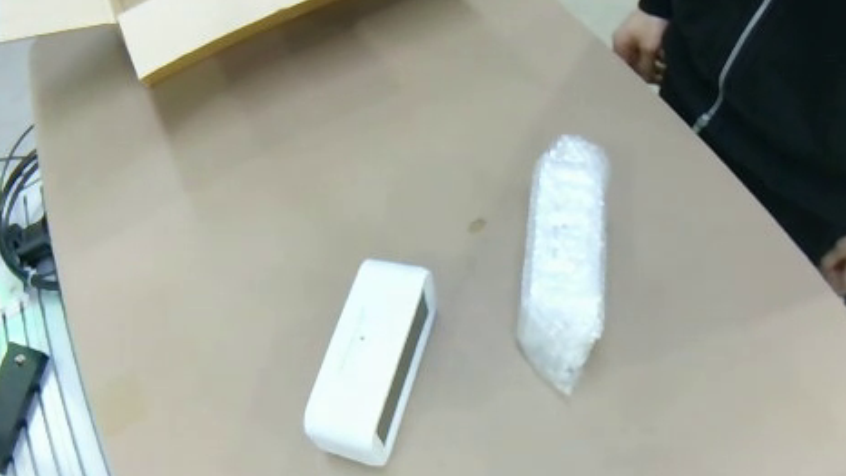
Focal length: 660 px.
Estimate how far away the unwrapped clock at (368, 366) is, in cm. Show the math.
Real span ≈ 13.8 cm
Opposite edges: (340, 457), (401, 263)
Apparent span = √((401 - 340)² + (457 - 263)²) = 203 px
Depth = focal length · real span / apparent span = 660 · 13.8 / 203 = 44.9 cm
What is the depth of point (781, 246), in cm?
54.7
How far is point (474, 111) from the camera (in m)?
0.61
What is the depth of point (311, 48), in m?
0.65
